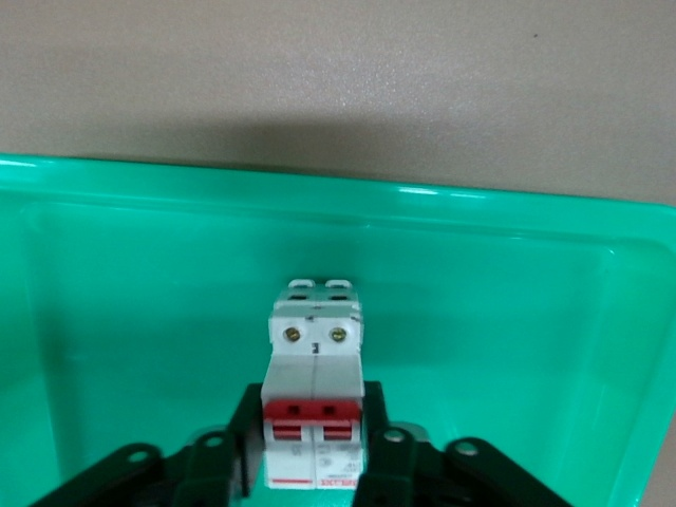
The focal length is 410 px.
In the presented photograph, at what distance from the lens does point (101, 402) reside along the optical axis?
223mm

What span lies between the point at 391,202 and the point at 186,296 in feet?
0.368

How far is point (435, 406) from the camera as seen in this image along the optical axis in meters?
0.221

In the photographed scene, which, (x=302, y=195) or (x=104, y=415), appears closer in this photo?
(x=302, y=195)

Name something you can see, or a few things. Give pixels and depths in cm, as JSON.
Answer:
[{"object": "green tray", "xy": [507, 305], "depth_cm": 20.3}, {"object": "breaker", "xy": [315, 407], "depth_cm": 14.0}]

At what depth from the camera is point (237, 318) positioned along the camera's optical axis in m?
0.207

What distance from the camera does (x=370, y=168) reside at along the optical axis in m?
0.183

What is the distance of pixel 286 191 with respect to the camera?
0.541 feet

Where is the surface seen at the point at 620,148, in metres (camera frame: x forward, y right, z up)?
(0.179, 0.124, 0.047)

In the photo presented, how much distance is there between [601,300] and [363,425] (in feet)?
0.459

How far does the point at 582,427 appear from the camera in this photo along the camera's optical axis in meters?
0.217

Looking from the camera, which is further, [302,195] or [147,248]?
[147,248]

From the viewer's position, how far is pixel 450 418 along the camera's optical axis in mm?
223

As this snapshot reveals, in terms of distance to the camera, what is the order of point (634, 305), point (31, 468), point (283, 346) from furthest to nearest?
1. point (31, 468)
2. point (634, 305)
3. point (283, 346)

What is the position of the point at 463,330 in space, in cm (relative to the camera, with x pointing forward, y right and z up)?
(20.7, 6.2, -3.8)

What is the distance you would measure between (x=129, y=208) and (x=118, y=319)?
5.9 centimetres

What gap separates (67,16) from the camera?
165mm

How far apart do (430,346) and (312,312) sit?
78 mm
